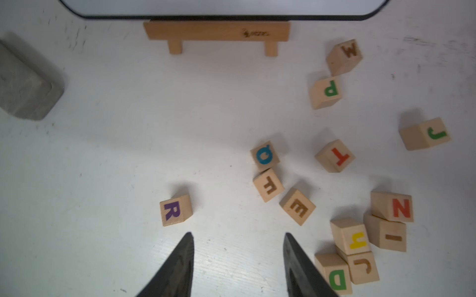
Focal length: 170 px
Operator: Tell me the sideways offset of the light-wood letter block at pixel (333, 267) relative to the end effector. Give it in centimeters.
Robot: right: 10.7 cm
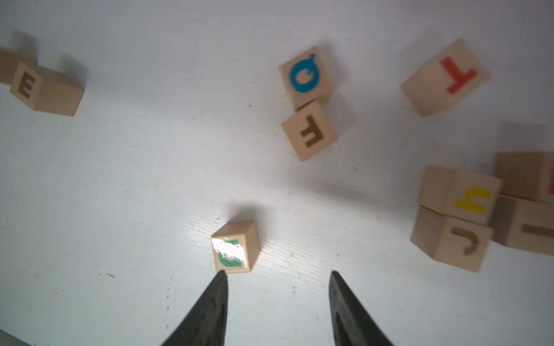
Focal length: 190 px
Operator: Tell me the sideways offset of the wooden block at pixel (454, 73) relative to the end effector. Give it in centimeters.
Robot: right: 11.0 cm
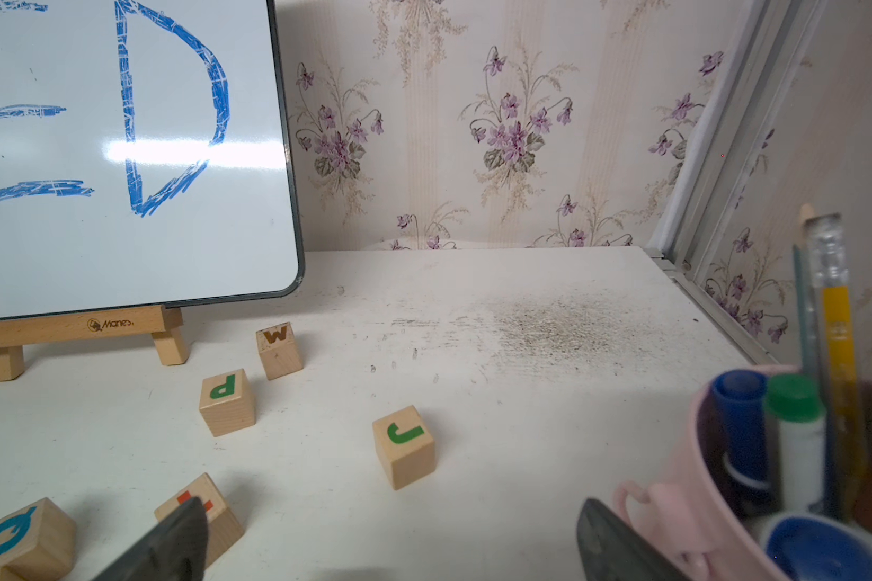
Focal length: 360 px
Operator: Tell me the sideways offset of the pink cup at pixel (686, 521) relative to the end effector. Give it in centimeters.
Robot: right: 8.2 cm
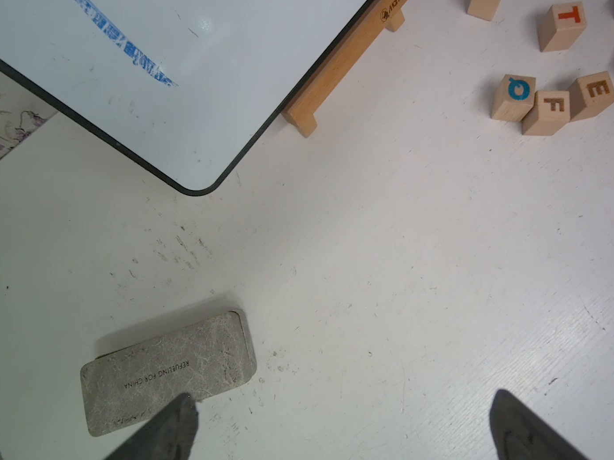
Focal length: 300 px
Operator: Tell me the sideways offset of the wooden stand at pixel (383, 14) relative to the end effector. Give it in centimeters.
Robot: right: 3.8 cm
